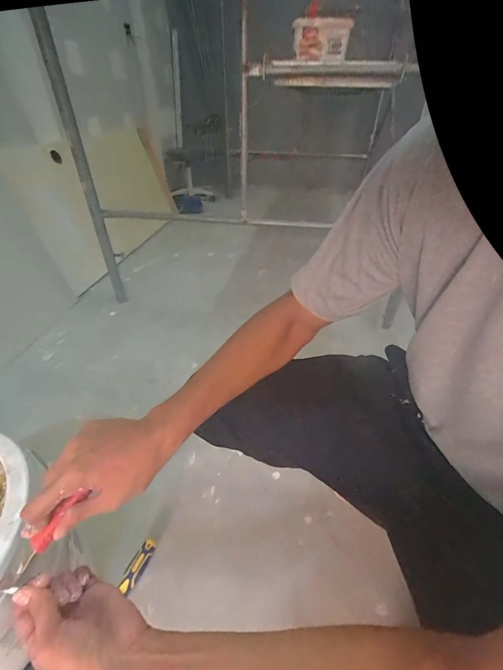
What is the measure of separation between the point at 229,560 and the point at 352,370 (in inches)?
18.48

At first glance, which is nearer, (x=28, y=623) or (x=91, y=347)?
(x=28, y=623)

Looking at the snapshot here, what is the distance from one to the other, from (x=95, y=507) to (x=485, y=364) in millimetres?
401

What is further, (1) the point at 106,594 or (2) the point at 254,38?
(2) the point at 254,38

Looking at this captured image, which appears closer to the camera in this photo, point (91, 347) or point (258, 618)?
point (258, 618)

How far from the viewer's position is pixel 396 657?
0.231m

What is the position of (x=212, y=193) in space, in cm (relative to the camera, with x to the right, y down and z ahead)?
(-29.3, -107.2, 223.4)

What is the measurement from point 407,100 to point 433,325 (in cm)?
127.0

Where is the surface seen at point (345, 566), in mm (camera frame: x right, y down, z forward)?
(190, 467, 596)

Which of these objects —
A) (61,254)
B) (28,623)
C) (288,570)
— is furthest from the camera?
(61,254)

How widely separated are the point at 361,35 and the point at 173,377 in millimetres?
1202

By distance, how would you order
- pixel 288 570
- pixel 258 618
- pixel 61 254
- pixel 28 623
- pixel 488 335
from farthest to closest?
1. pixel 61 254
2. pixel 288 570
3. pixel 258 618
4. pixel 28 623
5. pixel 488 335

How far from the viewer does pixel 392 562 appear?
588mm

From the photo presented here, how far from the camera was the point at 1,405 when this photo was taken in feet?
3.029

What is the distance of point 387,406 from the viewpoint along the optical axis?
436 mm

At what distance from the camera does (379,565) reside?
0.589 meters

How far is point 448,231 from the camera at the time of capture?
0.246 m

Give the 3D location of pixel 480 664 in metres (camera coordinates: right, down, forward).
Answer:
(0.161, 0.231, 0.208)

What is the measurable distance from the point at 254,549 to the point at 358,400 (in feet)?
1.379

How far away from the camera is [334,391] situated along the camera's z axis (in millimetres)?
485

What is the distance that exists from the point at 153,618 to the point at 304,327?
0.576 m

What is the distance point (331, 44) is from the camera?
0.816 meters

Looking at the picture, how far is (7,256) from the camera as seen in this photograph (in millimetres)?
1119
